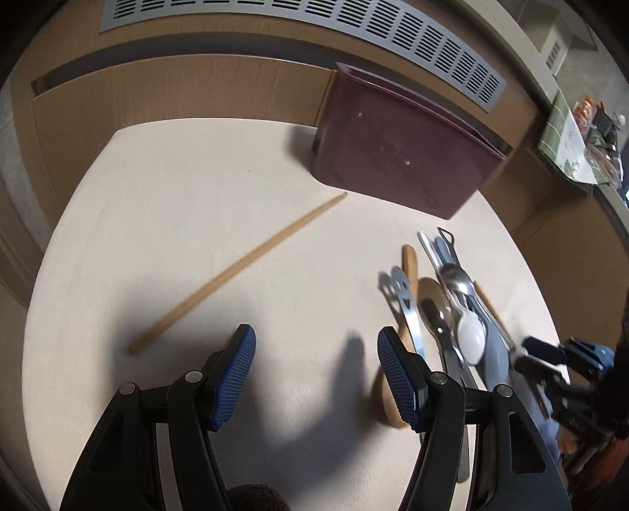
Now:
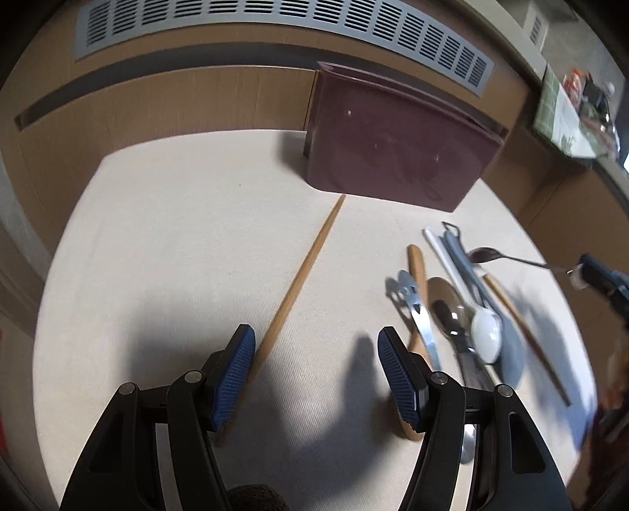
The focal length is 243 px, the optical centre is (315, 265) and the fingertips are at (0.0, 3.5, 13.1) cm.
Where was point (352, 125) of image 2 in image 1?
[362, 127]
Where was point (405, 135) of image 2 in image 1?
[411, 142]
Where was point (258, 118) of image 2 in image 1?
[272, 109]
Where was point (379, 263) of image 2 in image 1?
[374, 258]
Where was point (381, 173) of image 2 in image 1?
[384, 175]
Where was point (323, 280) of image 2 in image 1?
[320, 268]
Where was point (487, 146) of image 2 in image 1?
[489, 161]
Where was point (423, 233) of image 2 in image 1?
[418, 235]
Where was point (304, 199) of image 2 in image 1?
[308, 192]
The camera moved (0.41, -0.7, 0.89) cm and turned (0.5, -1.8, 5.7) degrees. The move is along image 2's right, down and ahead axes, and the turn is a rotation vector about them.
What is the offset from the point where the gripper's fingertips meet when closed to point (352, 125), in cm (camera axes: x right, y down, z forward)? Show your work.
In image 1: (362, 127)
Lens distortion: too large to triangulate
Estimated depth: about 15.9 cm
Right of the camera: about 2.8 cm
Down from the camera: about -10.4 cm
Offset = (right, down, depth) - fingertips = (2.8, -10.4, 15.9) - (0.0, 3.5, 13.1) = (2.8, -13.9, 2.8) cm
If I closed now, would that point be between the fingertips? no
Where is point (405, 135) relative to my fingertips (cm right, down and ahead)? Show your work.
In image 1: (411, 142)
Lens distortion: too large to triangulate
Estimated depth: about 16.6 cm
Right of the camera: about 7.2 cm
Down from the camera: about -10.4 cm
Offset = (right, down, depth) - fingertips = (7.2, -10.4, 16.6) - (0.0, 3.5, 13.1) = (7.2, -13.9, 3.5) cm
If I closed now, would that point be between the fingertips? no
